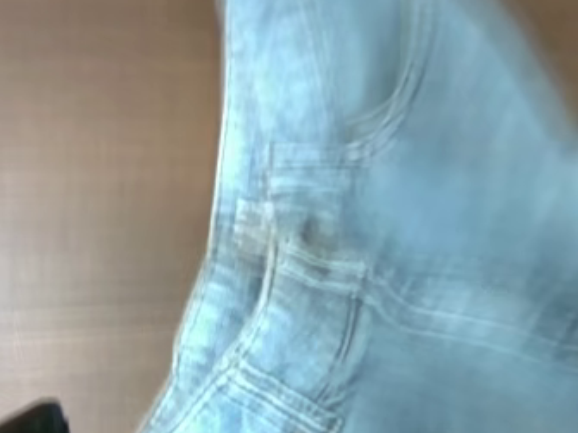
1. To get my fingers lined up with the denim seen at (485, 271), which way and how far do I move sideways?
7.2 cm to the right.
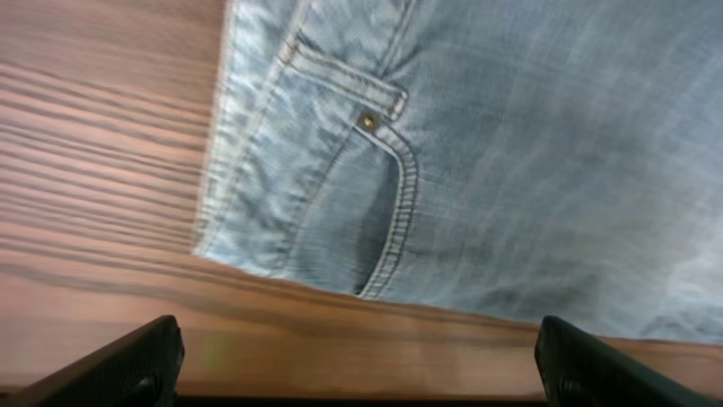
2. To get my fingers lined up with the denim seen at (517, 204), which way and how far do I move sideways?
9.0 cm to the right.
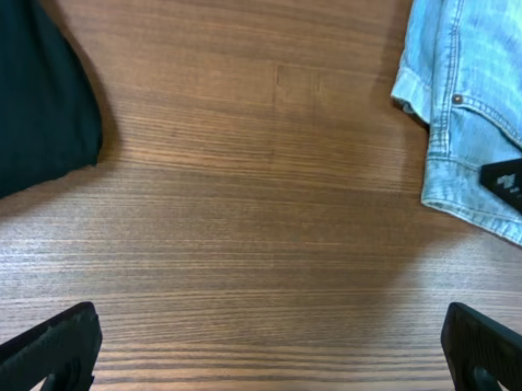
3. To get my fingers lined up with the denim seen at (510, 79), which way and how far do I move sideways?
23.0 cm to the right.
